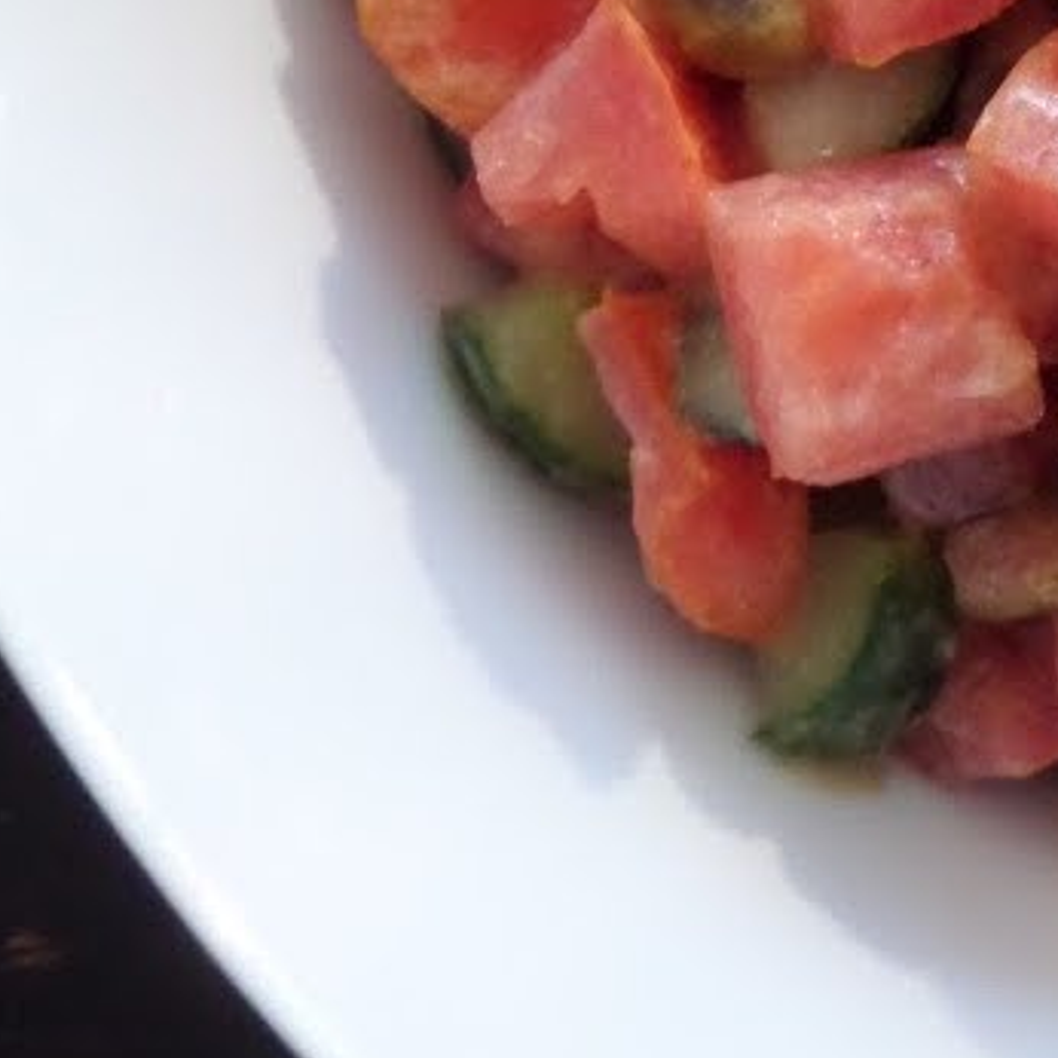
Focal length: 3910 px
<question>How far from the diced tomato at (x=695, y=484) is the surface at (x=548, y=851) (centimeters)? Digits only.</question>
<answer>2.2</answer>
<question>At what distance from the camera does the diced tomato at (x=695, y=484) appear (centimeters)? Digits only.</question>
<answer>22.6</answer>
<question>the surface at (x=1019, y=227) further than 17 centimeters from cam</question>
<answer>Yes</answer>
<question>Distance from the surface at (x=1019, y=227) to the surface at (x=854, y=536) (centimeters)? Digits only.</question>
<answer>2.4</answer>
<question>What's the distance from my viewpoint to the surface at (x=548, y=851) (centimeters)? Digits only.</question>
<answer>21.8</answer>
